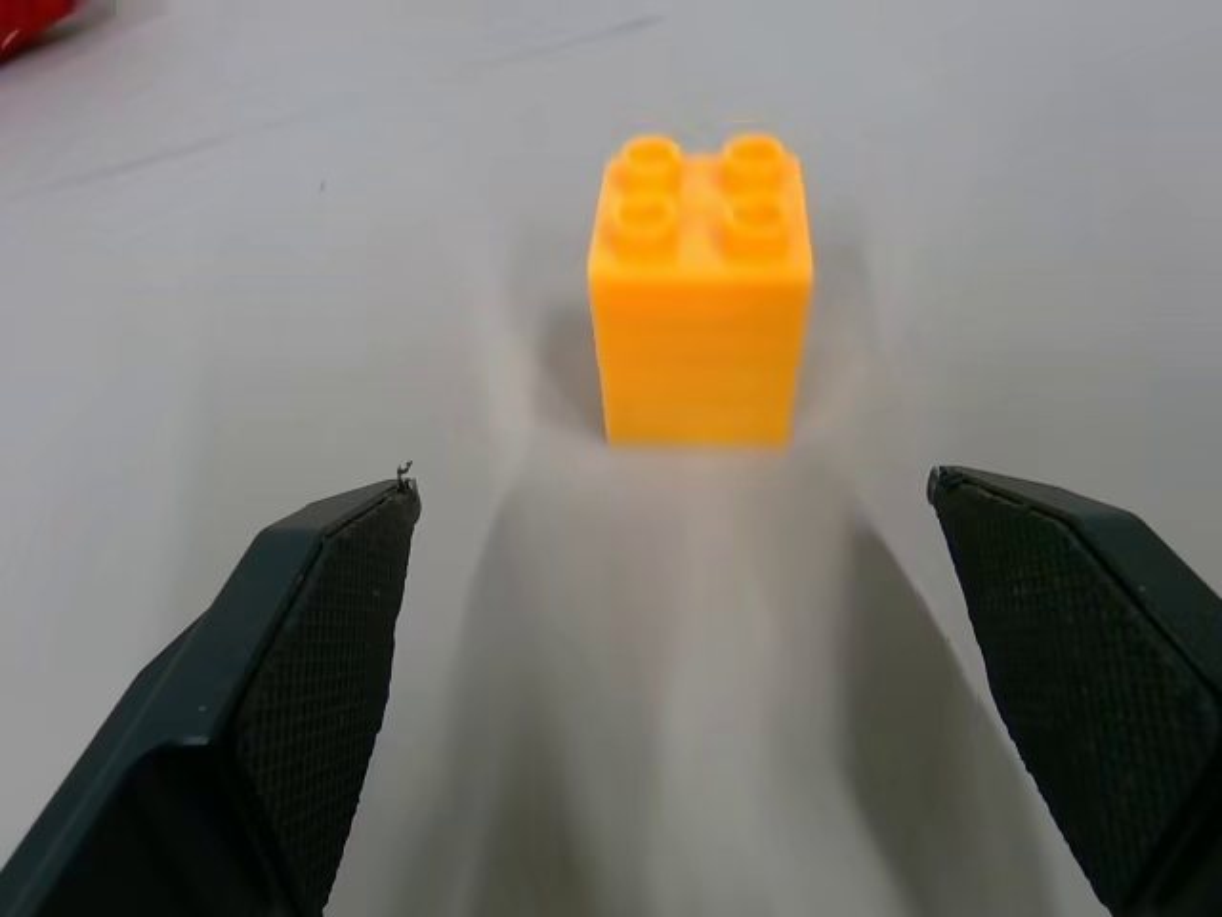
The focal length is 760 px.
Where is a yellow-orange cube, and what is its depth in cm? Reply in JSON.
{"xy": [701, 256], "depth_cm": 10.1}
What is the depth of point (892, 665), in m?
0.10
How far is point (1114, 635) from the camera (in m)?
0.06
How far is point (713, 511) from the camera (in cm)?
11.8
